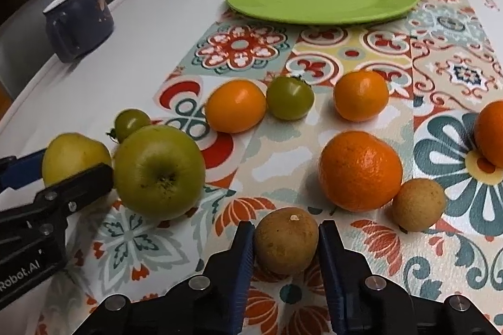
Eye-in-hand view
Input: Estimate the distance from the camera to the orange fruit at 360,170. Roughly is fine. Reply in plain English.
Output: Depth: 12 cm.
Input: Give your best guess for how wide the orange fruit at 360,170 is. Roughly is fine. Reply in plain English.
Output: Looks like 4 cm.
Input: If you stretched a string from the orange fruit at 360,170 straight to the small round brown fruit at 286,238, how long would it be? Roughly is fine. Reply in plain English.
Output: I'd say 4 cm.
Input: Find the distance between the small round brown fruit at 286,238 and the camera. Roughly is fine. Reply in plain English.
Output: Depth: 10 cm.
